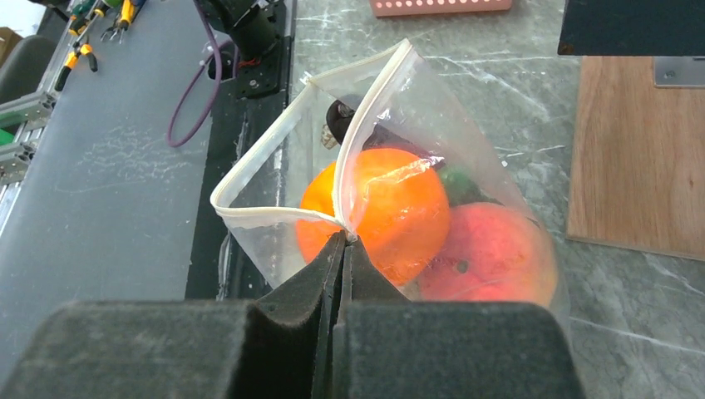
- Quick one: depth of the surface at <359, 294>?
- 8.4 cm.
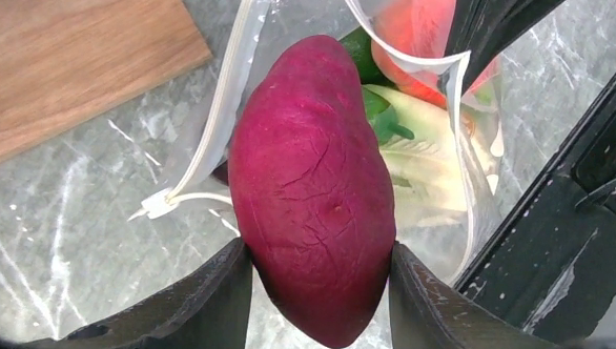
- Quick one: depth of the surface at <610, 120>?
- 41.2 cm.
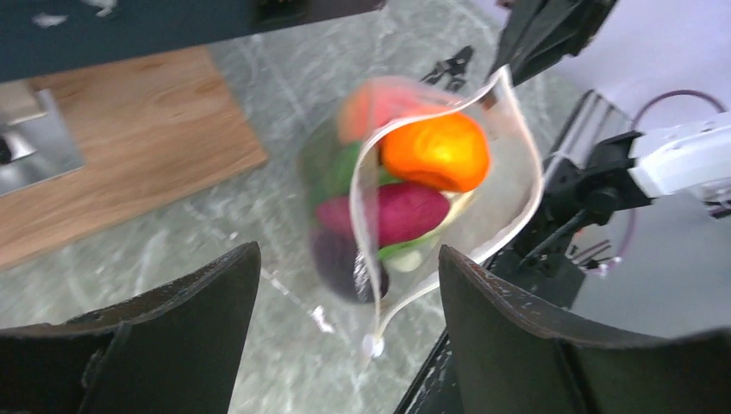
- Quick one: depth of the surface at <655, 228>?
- 60.1 cm.
